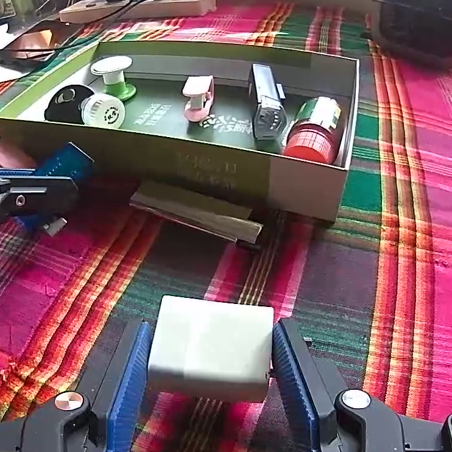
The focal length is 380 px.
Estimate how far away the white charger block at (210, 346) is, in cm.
12.8
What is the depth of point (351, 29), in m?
0.427
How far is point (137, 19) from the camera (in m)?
0.493
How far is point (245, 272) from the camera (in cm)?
17.6
